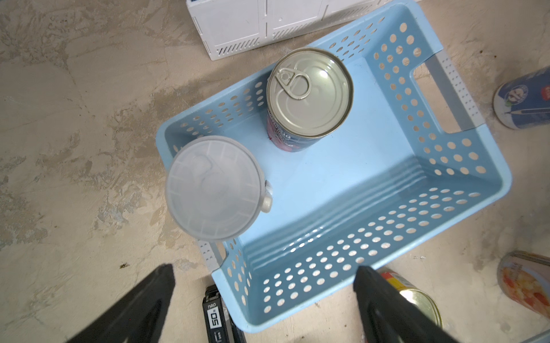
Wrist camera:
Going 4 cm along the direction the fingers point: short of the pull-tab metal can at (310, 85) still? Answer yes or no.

yes

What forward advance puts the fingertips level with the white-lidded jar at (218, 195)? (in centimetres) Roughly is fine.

4 cm more.

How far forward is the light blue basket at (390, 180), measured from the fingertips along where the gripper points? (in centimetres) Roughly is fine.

About 17 cm.

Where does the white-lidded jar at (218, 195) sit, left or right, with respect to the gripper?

Left for the white-lidded jar at (218, 195).

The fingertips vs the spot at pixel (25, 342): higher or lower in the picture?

The fingertips are higher in the picture.

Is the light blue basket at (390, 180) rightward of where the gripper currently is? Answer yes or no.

yes

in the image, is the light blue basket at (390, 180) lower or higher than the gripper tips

In the image, the light blue basket at (390, 180) appears higher than the gripper tips.

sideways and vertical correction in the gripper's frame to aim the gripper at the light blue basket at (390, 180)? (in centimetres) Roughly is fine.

To center the light blue basket at (390, 180) on the tool axis, the gripper moves 17 cm to the right and 5 cm down.

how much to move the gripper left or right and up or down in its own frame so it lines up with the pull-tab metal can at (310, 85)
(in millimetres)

Shift 36 mm to the right and 73 mm up.

